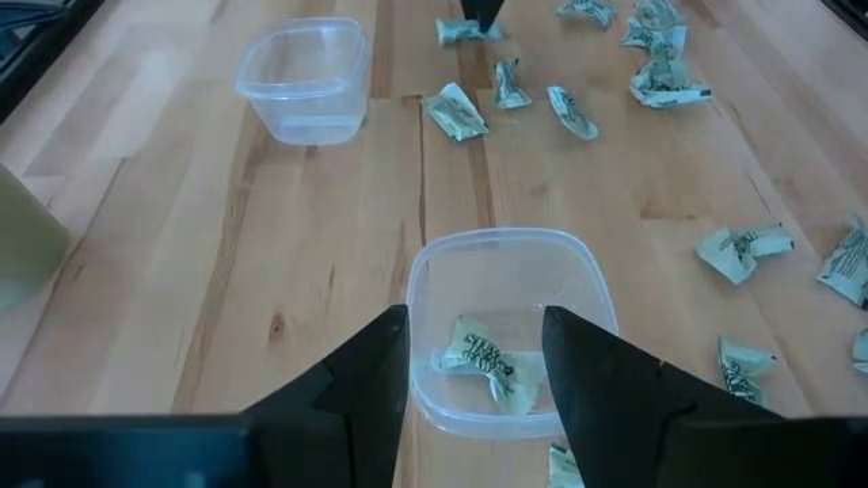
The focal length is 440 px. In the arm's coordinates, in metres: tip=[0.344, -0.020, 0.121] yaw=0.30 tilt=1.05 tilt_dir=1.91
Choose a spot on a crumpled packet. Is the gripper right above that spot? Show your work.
Crumpled packet: at (484, 365)
Spot straight below the gripper: (476, 455)
Offset right in the image: about 0.005 m
Offset up in the image: about 0.035 m
Image right, in the arm's axes = (cos(yaw), sin(yaw)) = (cos(0.30), sin(0.30)) = (0.955, 0.296)
Image up, in the arm's axes = (-sin(yaw), cos(yaw)) = (-0.296, 0.955)
Move = offset right * image right + offset up * image up = 0.005 * (0.955, 0.296) + 0.035 * (-0.296, 0.955) = (-0.006, 0.035) m
Goal = tip + move = (0.344, -0.020) + (-0.006, 0.035) = (0.338, 0.015) m
Length of the move = sqrt((-0.006)^2 + 0.035^2) = 0.036 m
Lined up (within 0.02 m)? 0.036 >= 0.02, so no
